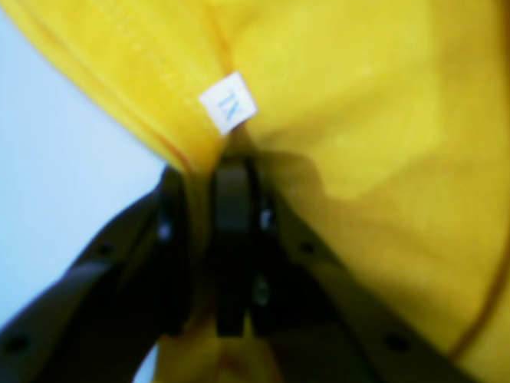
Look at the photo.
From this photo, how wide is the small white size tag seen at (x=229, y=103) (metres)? About 0.012 metres, judging by the image.
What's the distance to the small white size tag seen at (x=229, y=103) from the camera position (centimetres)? I'd estimate 11.1 centimetres.
